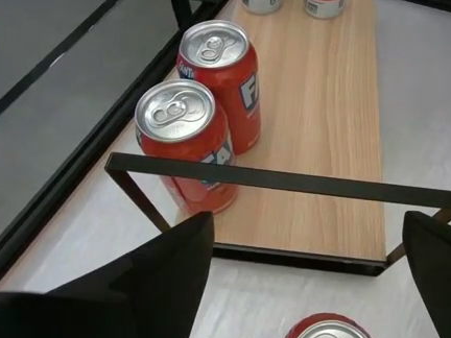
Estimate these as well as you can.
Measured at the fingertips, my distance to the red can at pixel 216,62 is 174 mm.
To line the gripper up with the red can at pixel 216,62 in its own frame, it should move 53 mm left and 43 mm up.
